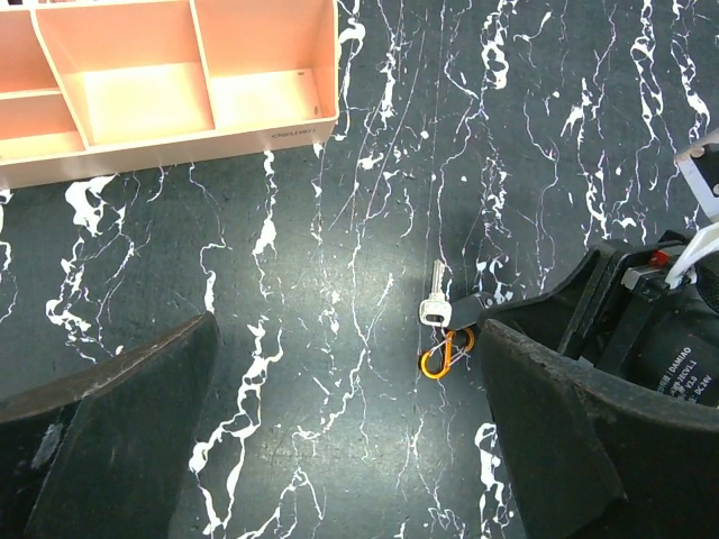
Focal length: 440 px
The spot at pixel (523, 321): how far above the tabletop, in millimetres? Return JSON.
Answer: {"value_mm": 81}
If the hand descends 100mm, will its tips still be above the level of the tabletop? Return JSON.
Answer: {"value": true}
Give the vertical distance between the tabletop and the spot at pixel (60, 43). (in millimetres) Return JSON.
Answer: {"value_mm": 63}
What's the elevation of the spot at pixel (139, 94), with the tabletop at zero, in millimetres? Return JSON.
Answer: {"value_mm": 23}
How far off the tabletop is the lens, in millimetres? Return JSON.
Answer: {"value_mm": 330}
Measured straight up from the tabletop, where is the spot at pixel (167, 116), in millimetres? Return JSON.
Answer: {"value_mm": 22}
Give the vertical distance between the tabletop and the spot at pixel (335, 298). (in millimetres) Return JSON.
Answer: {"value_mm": 0}
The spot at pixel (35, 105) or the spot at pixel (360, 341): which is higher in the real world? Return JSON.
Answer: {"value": "spot at pixel (35, 105)"}
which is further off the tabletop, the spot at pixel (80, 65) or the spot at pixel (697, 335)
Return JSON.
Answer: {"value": "spot at pixel (697, 335)"}
